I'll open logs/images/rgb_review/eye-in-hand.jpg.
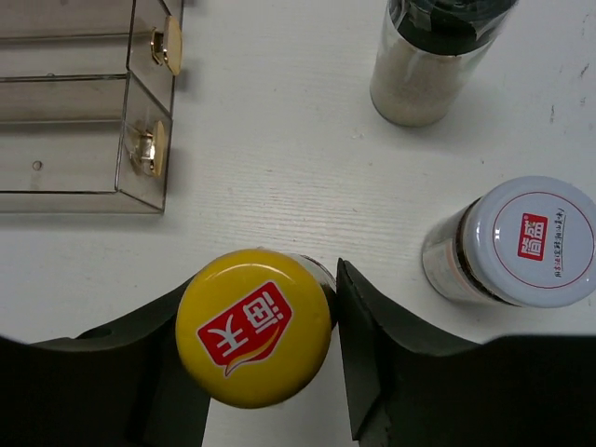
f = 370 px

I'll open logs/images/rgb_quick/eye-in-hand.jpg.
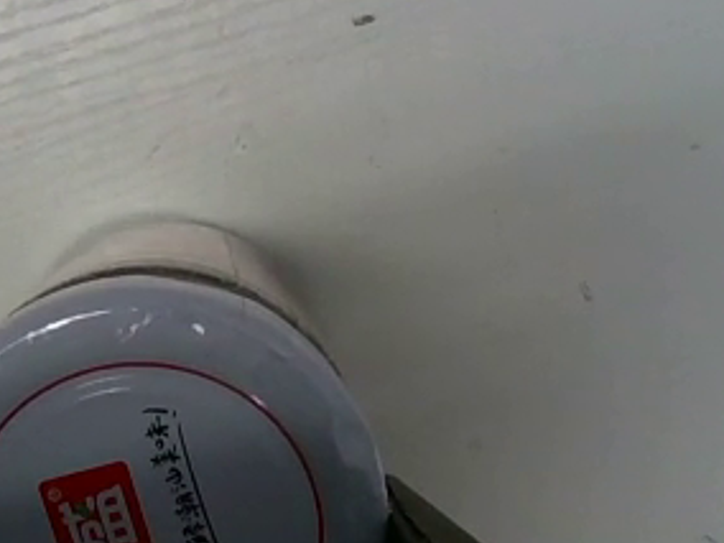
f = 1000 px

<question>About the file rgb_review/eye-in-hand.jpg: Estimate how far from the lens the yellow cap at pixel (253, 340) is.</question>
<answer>About 3.1 inches.</answer>
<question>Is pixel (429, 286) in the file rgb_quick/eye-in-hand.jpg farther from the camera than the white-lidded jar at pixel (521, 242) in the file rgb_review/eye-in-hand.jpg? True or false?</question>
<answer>True.</answer>
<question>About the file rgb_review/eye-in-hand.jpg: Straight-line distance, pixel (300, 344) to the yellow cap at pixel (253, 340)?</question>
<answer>About 0.4 inches.</answer>
